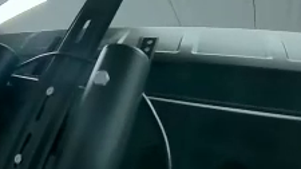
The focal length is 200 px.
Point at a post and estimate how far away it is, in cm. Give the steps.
Pixel: (102, 97)
Opposite edges: (77, 107), (133, 125)
Apparent size = √((133 − 77)² + (125 − 107)²) = 59 px
Actual size ≈ 4.8 cm
Distance from the camera = focal length × actual size / apparent size = 200 × 4.8 / 59 = 16.3 cm
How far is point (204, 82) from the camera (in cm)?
28.7
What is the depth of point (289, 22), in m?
1.48
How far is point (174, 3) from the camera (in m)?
1.76
